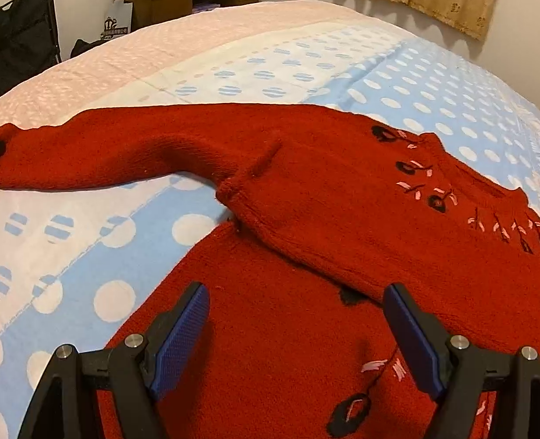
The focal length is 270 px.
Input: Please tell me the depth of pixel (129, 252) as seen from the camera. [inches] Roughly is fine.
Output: 6 in
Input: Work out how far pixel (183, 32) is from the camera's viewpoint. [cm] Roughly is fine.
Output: 45 cm
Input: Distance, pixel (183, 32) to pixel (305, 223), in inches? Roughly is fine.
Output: 21 in
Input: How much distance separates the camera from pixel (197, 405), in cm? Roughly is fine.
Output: 10 cm
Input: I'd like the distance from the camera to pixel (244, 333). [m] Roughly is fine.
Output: 0.13 m
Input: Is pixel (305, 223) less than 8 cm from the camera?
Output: nope
